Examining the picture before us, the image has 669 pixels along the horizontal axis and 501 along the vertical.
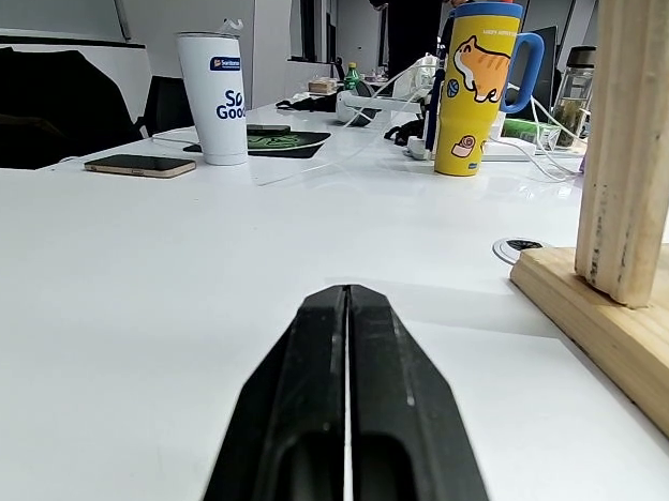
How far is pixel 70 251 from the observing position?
26.8cm

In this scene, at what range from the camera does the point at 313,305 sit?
0.083m

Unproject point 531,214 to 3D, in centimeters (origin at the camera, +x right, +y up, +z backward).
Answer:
(22.1, 4.0, -36.3)

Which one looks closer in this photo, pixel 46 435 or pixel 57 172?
pixel 46 435

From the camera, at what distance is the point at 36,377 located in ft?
0.506

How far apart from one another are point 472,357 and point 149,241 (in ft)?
0.878

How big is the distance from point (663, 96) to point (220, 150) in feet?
1.687

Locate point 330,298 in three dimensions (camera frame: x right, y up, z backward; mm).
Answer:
(-1, -13, -86)

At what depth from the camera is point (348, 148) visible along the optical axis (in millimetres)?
692

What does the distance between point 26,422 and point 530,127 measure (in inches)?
31.50

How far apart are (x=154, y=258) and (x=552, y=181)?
53.2 cm

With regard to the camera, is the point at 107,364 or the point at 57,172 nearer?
the point at 107,364

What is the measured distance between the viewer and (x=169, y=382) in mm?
152

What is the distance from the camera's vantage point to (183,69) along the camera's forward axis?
479 millimetres

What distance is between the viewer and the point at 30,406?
5.51 inches

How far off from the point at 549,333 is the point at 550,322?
0.039ft

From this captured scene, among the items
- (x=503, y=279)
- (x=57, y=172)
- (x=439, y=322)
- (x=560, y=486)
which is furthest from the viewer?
(x=57, y=172)

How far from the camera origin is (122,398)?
14.4 centimetres

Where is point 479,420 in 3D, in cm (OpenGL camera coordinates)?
(6.3, -7.4, -13.5)

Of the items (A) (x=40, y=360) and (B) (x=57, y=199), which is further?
(B) (x=57, y=199)

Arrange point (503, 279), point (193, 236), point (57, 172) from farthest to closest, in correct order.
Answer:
point (57, 172)
point (193, 236)
point (503, 279)

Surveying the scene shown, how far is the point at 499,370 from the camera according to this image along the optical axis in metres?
0.159

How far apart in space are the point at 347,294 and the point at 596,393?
0.470 feet
